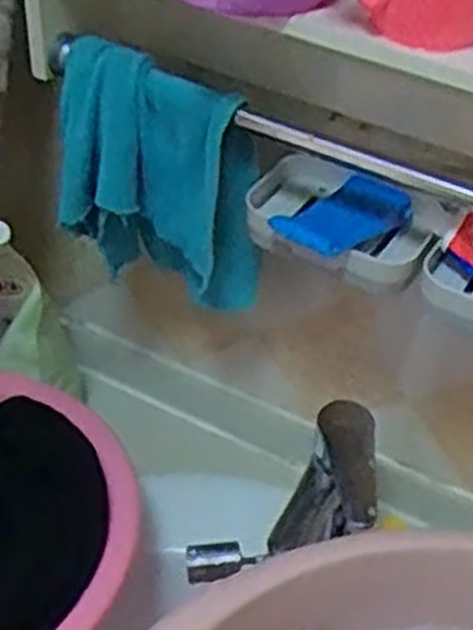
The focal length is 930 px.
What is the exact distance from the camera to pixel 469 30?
0.513m

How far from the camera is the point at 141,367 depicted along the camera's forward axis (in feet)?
3.050

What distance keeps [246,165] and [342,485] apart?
24.8 cm

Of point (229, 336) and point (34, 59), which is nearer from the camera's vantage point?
point (34, 59)

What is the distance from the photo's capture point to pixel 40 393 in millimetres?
767

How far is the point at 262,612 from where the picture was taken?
55.1 cm

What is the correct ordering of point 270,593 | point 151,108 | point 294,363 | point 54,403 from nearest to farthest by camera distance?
point 270,593 → point 151,108 → point 54,403 → point 294,363

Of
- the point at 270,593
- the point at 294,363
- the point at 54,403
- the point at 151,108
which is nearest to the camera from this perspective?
the point at 270,593

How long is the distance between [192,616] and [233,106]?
1.035 ft

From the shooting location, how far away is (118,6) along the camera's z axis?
633mm

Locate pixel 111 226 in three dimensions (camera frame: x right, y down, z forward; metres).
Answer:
(-0.088, -0.063, 0.670)

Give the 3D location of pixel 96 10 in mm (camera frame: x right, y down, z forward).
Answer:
(-93, -205, 635)

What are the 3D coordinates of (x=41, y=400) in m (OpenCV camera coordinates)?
(-0.153, 0.068, 0.745)

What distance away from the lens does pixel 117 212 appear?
65.8 cm

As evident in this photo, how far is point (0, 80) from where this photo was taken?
68.0 cm

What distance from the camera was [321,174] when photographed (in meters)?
0.699

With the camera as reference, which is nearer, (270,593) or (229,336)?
(270,593)

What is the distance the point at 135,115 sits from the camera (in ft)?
2.082

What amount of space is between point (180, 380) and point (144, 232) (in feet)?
0.855

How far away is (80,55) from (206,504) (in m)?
0.399

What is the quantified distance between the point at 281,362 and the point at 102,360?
20.6 centimetres

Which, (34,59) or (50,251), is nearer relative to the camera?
(34,59)

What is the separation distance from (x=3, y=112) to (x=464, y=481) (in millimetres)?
482
